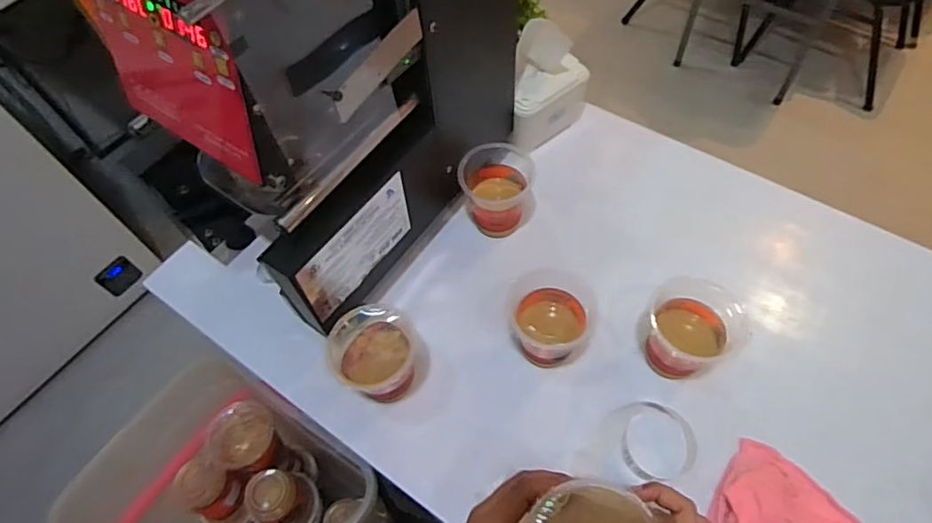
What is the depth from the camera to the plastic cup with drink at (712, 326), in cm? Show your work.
Edges: (644, 328), (748, 328)
Actual span across the view ≈ 11.1 cm
Apparent span = 748 - 644 = 104 px
Focal length ≈ 550 px
Distance from the camera = focal length · actual span / apparent span = 550 · 11.1 / 104 = 58.7 cm
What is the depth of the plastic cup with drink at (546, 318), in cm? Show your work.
Edges: (551, 268), (551, 367)
Actual span across the view ≈ 10.8 cm
Apparent span = 367 - 268 = 99 px
Distance from the camera = focal length · actual span / apparent span = 550 · 10.8 / 99 = 60.0 cm
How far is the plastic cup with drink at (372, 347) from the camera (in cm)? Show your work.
Edges: (376, 304), (376, 401)
Actual span across the view ≈ 10.5 cm
Apparent span = 401 - 304 = 97 px
Distance from the camera = focal length · actual span / apparent span = 550 · 10.5 / 97 = 59.5 cm
